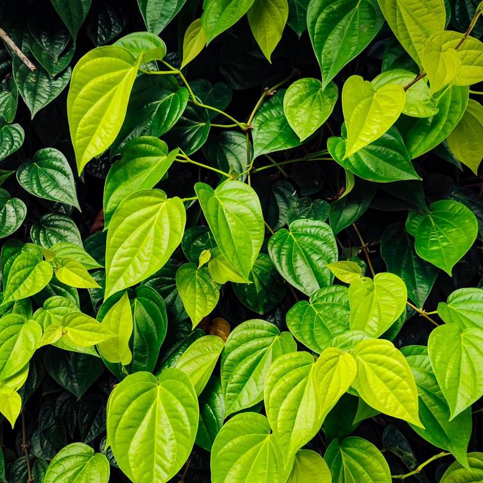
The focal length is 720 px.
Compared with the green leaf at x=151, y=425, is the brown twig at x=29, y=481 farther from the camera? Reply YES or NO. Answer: YES
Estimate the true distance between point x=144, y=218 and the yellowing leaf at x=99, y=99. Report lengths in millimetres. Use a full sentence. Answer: Measured in 3D, the distance from point x=144, y=218 to the yellowing leaf at x=99, y=99 is 110 millimeters.
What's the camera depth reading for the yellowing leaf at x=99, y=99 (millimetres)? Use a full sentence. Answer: Relative to the camera, the yellowing leaf at x=99, y=99 sits at a depth of 620 millimeters.
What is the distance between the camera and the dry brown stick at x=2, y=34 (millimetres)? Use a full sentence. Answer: The distance from the camera to the dry brown stick at x=2, y=34 comes out to 682 millimeters.
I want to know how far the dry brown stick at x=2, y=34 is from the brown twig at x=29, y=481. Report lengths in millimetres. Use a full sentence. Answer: distance from the dry brown stick at x=2, y=34 to the brown twig at x=29, y=481 is roughly 436 millimeters
